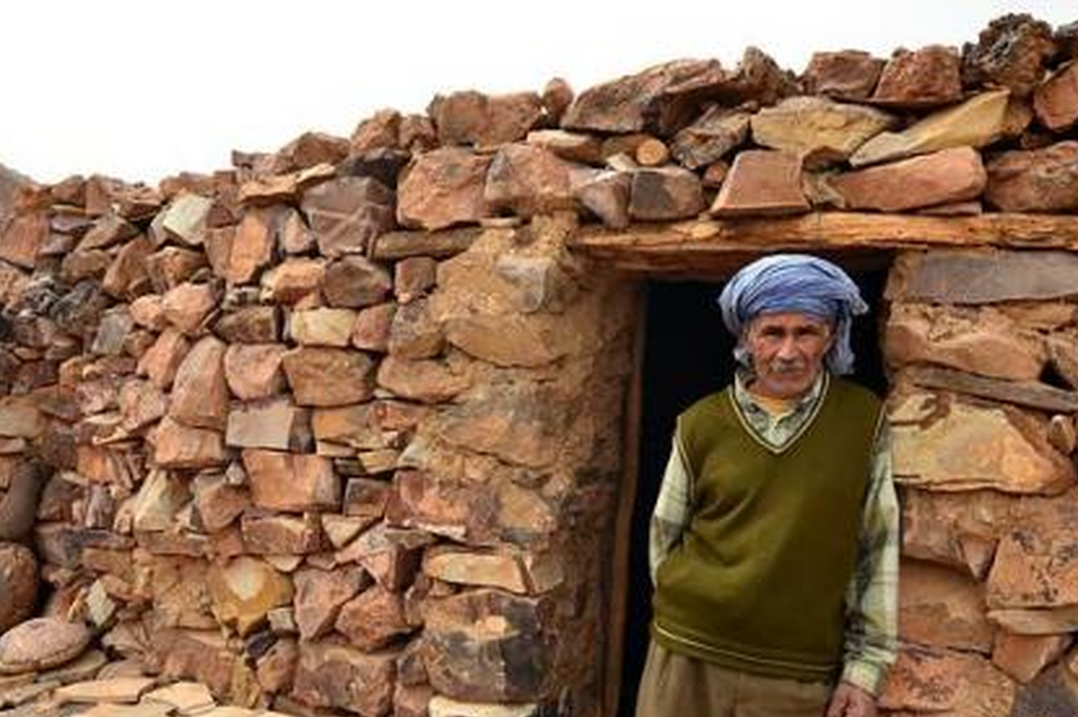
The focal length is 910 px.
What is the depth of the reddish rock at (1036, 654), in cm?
224.6
